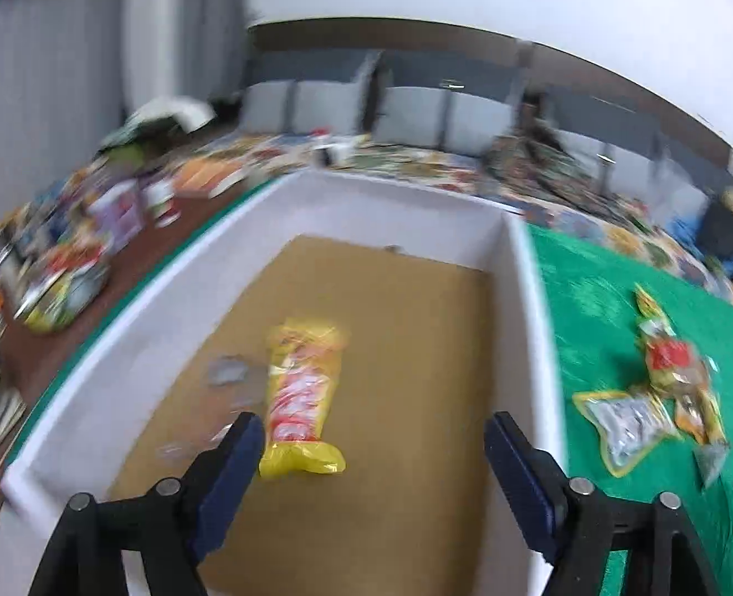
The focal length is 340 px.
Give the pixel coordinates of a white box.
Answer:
[521, 278]

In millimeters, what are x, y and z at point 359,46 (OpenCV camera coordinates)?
(-36, -1104, 1208)

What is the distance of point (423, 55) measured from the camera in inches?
44.08

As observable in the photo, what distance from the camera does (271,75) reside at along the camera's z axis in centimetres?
122.9

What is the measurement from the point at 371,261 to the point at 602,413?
314 mm

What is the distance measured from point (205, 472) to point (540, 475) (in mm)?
89

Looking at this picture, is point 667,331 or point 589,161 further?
point 589,161

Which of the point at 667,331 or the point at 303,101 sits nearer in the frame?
the point at 667,331

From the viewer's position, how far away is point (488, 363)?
31.1cm

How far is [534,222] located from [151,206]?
3.168 ft

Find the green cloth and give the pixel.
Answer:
[618,300]

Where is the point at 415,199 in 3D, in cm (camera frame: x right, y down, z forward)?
(5.7, -11.7, 39.4)

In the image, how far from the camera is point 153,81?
1.142 m

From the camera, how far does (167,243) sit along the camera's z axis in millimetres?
614

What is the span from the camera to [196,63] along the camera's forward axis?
121.1cm

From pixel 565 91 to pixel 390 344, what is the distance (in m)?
1.381

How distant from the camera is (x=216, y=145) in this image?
4.001 ft

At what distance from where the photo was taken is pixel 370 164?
100.0cm

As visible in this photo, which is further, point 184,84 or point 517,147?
point 184,84
